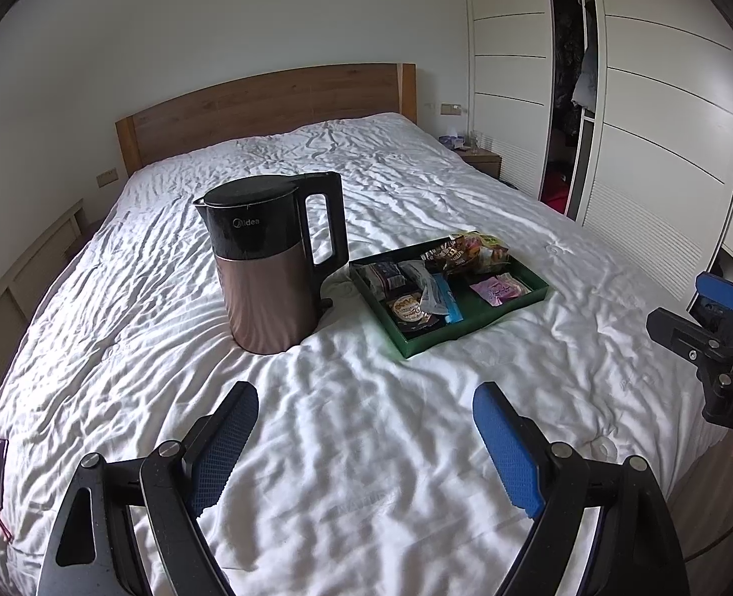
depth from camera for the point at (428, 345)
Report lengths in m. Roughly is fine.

roughly 0.42 m

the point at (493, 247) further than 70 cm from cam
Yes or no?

no

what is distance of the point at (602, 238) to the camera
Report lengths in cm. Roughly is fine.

roughly 120 cm

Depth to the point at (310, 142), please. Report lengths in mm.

roughly 1341 mm

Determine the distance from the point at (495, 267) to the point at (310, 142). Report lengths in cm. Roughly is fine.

roughly 117 cm

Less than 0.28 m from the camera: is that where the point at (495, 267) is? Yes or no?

no

